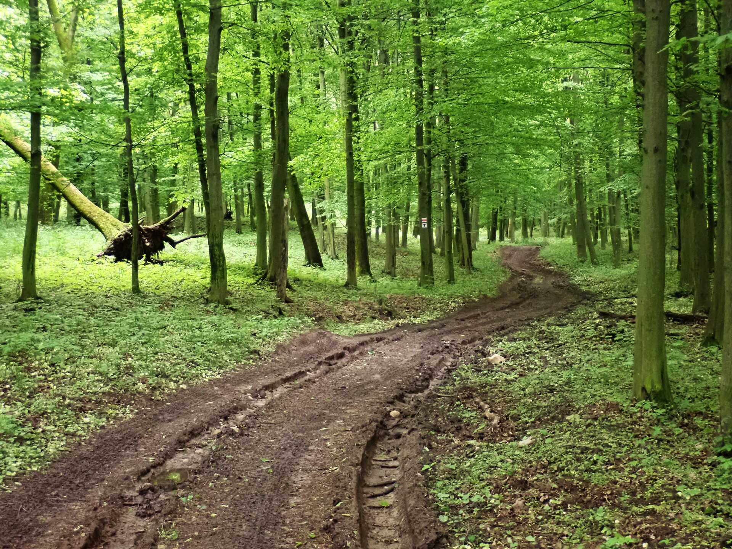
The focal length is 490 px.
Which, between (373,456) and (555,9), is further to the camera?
(555,9)

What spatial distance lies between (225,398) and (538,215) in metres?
43.3

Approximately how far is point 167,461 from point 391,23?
67.0ft

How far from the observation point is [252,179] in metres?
22.6

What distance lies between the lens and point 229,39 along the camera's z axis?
15773 millimetres

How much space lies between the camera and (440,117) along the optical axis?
858 inches

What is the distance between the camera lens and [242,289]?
15781 mm

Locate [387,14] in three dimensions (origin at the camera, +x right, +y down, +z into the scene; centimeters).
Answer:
(78, -937, 1750)

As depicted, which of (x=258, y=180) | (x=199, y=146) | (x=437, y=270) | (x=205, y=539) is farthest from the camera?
(x=437, y=270)

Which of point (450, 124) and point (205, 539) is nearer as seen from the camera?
point (205, 539)

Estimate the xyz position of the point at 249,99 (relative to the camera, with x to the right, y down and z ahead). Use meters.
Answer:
(-3.84, -5.75, 15.95)

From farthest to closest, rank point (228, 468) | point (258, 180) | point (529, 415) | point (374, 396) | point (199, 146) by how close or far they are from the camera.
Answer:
point (258, 180) → point (199, 146) → point (374, 396) → point (529, 415) → point (228, 468)

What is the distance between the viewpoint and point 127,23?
15898 millimetres

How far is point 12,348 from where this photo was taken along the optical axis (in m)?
8.18

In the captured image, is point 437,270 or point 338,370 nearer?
point 338,370

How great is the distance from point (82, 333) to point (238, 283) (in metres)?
7.03

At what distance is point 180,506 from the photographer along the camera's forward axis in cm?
513

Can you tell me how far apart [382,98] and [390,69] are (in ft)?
4.78

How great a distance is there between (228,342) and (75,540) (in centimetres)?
654

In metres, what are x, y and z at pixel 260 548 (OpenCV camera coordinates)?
(-0.97, 2.50, 4.44)

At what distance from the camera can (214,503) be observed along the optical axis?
17.0 ft

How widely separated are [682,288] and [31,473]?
1663 centimetres

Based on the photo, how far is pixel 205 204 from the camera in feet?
50.5
